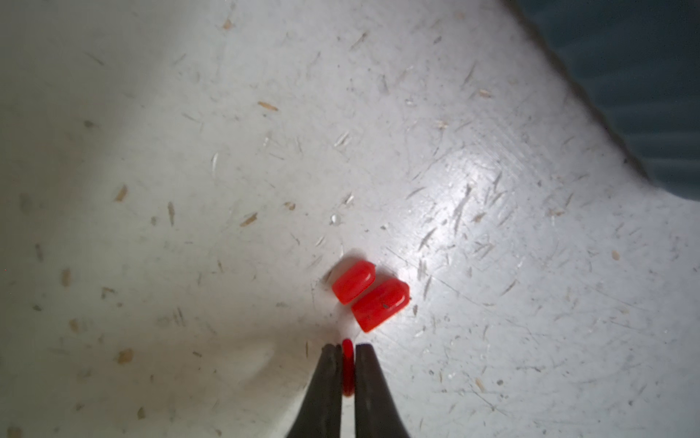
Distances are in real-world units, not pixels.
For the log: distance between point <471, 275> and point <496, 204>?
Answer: 3 cm.
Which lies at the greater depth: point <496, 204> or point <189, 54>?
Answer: Point <496, 204>.
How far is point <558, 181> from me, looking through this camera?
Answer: 11 cm.
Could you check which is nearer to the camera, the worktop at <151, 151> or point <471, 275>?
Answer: The worktop at <151, 151>.
